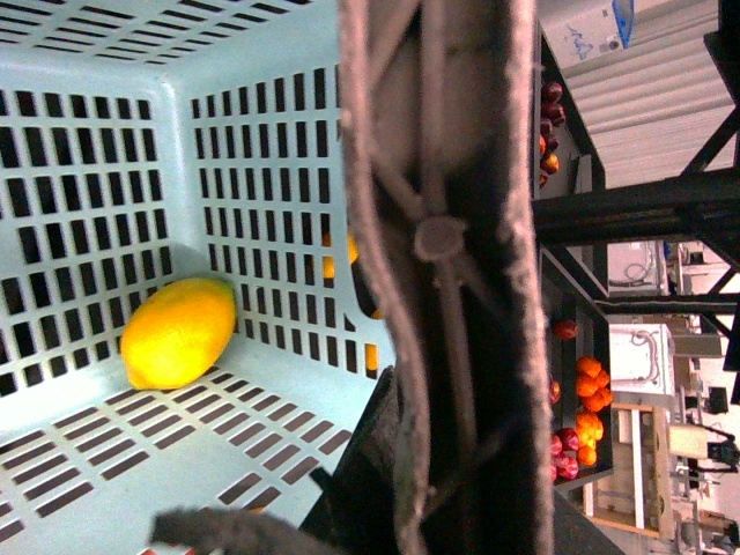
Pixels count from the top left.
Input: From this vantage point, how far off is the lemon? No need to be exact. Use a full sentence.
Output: The depth of the lemon is 29 cm.
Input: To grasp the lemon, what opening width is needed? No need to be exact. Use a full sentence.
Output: A gripper closing on the lemon needs an opening of about 7 cm.
